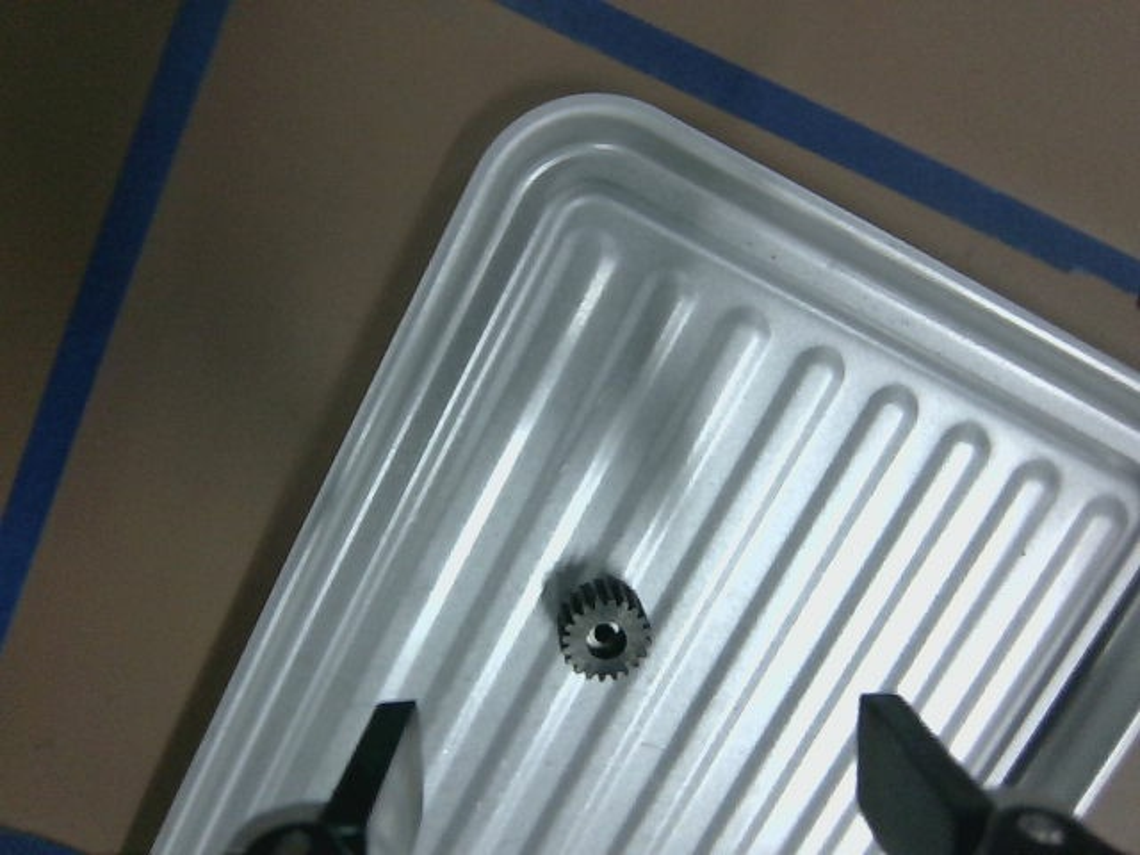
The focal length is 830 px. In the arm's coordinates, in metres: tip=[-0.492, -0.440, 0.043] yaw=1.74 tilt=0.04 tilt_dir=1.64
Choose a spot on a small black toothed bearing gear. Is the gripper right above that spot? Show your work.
Small black toothed bearing gear: pixel (602, 624)
Where the gripper would land: (620, 664)
Offset right in the image ≈ -0.004 m
Offset up in the image ≈ 0.008 m
Image right, in the arm's axes = (cos(yaw), sin(yaw)) = (cos(1.74), sin(1.74)) = (-0.168, 0.986)
Image up, in the arm's axes = (-sin(yaw), cos(yaw)) = (-0.986, -0.168)
Move = offset right · image right + offset up · image up = -0.004 · (-0.168, 0.986) + 0.008 · (-0.986, -0.168) = (-0.007, -0.005) m
Goal = tip + move = (-0.492, -0.440) + (-0.007, -0.005) = (-0.499, -0.445) m
Length of the move = √((-0.007)² + (-0.005)²) = 0.009 m
Lined up (within 0.02 m)? 0.009 < 0.02, so yes
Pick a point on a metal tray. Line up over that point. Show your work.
Metal tray: pixel (667, 374)
Where the gripper would land: (620, 664)
Offset right in the image ≈ 0.012 m
Offset up in the image ≈ 0.066 m
Image right, in the arm's axes = (cos(yaw), sin(yaw)) = (cos(1.74), sin(1.74)) = (-0.168, 0.986)
Image up, in the arm's axes = (-sin(yaw), cos(yaw)) = (-0.986, -0.168)
Move = offset right · image right + offset up · image up = 0.012 · (-0.168, 0.986) + 0.066 · (-0.986, -0.168) = (-0.067, 0.001) m
Goal = tip + move = (-0.492, -0.440) + (-0.067, 0.001) = (-0.559, -0.439) m
Length of the move = √((-0.067)² + 0.001²) = 0.067 m
Lined up already (within 0.02 m)? 0.067 ≥ 0.02, so no
